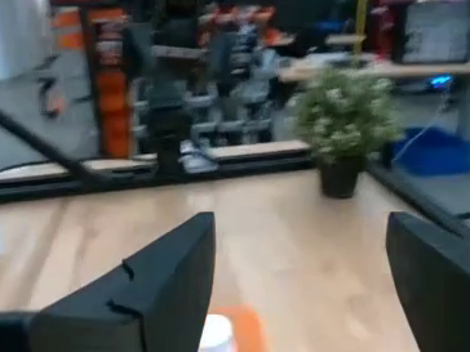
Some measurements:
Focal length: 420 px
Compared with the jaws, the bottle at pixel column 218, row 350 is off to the left.
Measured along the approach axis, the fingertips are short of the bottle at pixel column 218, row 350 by 13.9 cm.
